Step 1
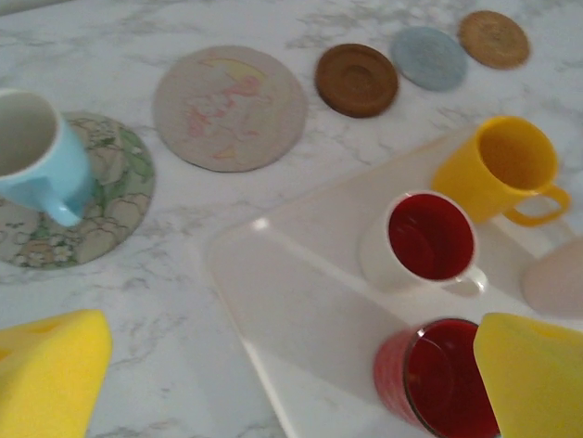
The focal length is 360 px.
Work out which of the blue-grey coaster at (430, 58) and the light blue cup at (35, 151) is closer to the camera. the light blue cup
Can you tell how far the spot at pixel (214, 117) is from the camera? 0.421 m
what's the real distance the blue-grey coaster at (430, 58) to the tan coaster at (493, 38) 0.116 m
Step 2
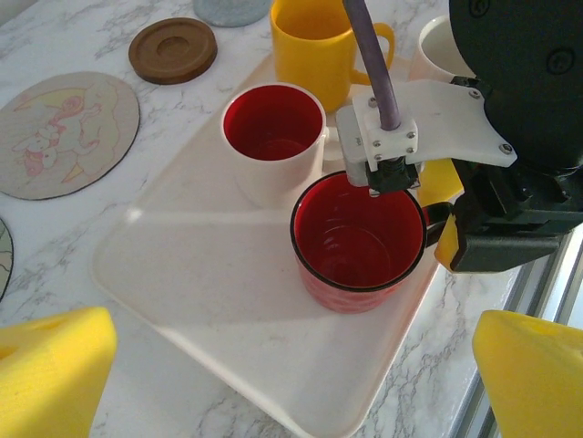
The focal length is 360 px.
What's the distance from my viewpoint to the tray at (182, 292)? 0.308 m
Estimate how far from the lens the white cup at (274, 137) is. 0.359 m
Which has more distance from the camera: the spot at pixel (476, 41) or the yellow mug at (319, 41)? the yellow mug at (319, 41)
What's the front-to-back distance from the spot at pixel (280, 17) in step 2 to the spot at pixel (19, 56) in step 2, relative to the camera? 0.127 m
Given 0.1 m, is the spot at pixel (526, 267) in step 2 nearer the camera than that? no
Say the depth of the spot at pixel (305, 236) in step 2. 0.268 m
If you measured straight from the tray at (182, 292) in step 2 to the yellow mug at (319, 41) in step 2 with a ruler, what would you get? 0.243 m
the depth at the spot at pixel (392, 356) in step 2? 0.271 m
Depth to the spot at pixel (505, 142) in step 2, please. 0.167 m
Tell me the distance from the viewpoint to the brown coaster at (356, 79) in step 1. 0.460 m
